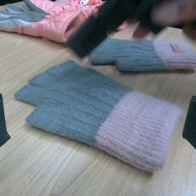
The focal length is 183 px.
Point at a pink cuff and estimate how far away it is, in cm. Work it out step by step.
Pixel: (140, 128)
Edges: (108, 118), (169, 141)
Apparent span = sqrt((169 - 108)**2 + (141 - 118)**2) = 65 px
Physical span ~ 5.0 cm
Distance = focal length * physical span / apparent span = 183 * 5.0 / 65 = 14.1 cm
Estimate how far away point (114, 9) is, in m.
0.136
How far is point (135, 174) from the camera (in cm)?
13.5
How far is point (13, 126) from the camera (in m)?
0.169
